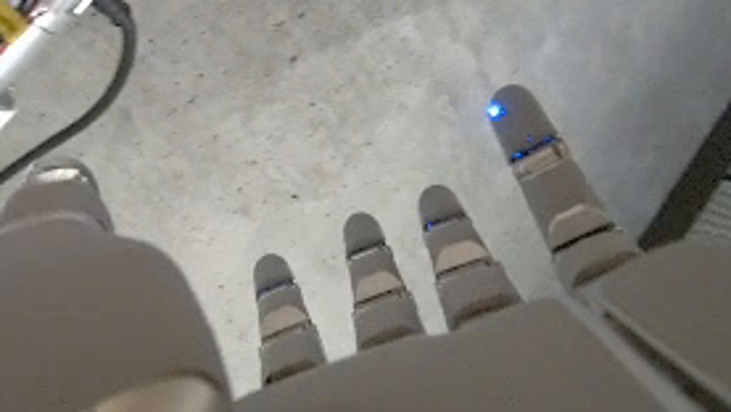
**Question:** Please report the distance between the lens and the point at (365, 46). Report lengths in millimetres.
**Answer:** Approximately 865 mm

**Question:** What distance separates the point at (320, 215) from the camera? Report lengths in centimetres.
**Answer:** Approximately 90.1 cm

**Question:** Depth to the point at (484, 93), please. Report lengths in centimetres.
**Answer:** Approximately 102.8 cm

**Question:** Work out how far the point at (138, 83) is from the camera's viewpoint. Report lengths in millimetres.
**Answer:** Approximately 686 mm

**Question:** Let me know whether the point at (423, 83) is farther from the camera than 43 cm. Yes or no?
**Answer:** Yes

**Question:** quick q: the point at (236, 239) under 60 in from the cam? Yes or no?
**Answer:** Yes

